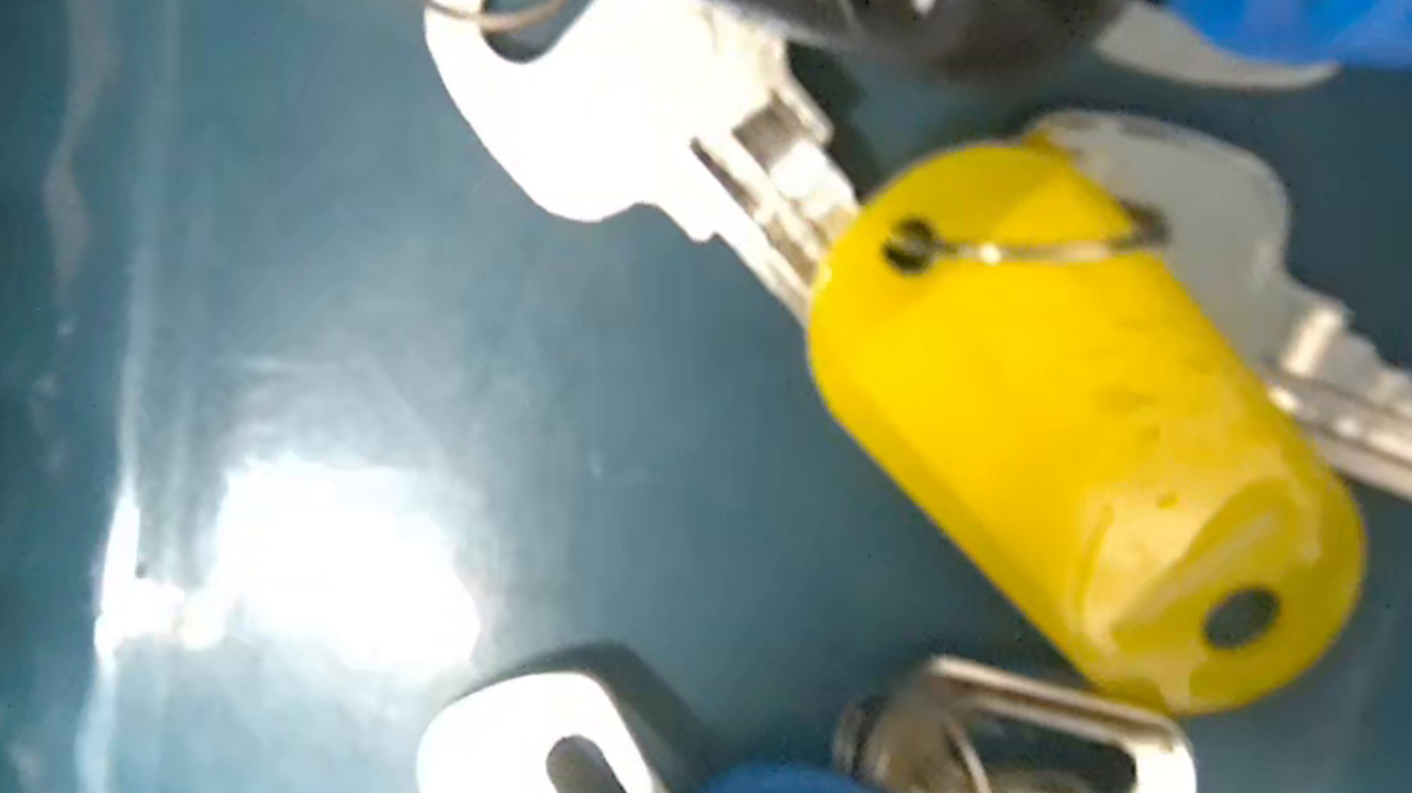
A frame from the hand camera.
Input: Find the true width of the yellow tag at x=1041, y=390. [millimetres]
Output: 22 mm.
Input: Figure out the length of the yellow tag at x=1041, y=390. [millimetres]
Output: 47 mm.
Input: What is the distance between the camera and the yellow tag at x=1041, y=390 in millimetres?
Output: 87 mm.
